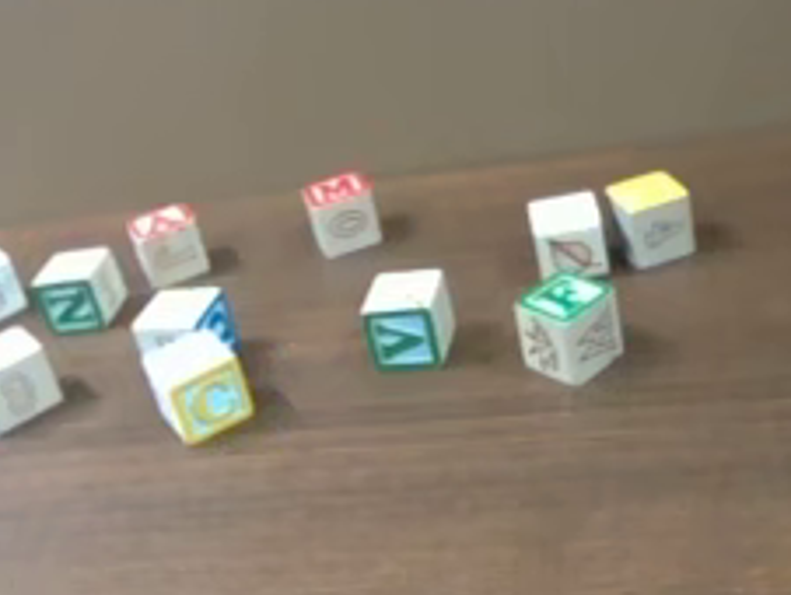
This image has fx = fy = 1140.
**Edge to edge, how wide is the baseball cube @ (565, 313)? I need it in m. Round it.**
Best guess: 0.04 m.

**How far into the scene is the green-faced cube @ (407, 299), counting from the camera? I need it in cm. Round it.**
Approximately 46 cm.

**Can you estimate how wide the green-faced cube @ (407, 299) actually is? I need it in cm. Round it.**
About 4 cm across.

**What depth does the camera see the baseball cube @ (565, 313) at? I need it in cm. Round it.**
Its depth is about 43 cm.

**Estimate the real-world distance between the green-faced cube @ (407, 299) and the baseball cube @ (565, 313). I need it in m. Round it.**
~0.07 m

